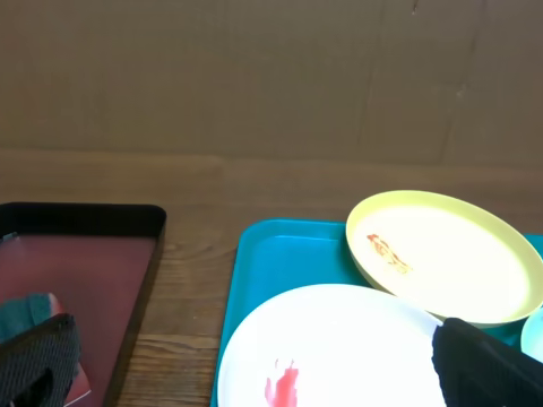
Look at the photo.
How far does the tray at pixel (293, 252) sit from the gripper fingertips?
11.9in.

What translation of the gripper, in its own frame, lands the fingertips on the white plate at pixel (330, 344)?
2.3in right / 6.0in down / 5.4in forward.

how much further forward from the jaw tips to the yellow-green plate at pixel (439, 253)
10.0in.

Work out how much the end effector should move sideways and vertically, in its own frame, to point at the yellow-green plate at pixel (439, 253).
7.6in right / 5.7in down.

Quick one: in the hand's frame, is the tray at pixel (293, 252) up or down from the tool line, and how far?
5.8in down.

